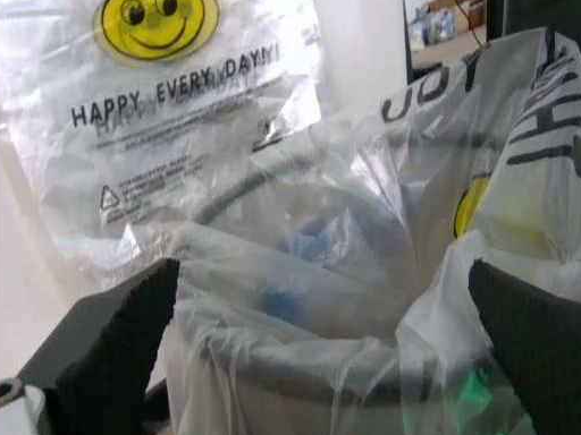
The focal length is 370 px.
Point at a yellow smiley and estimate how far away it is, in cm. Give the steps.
Location: (136, 27)
Opposite edges: (95, 28), (215, 28)
Span in the image = 215 − 95 = 120 px
Physical span ≈ 12.1 cm
Distance from the camera = focal length × physical span / span in the image = 370 × 12.1 / 120 = 37.3 cm
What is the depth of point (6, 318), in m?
0.383
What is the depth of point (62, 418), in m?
0.075
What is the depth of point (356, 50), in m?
0.639
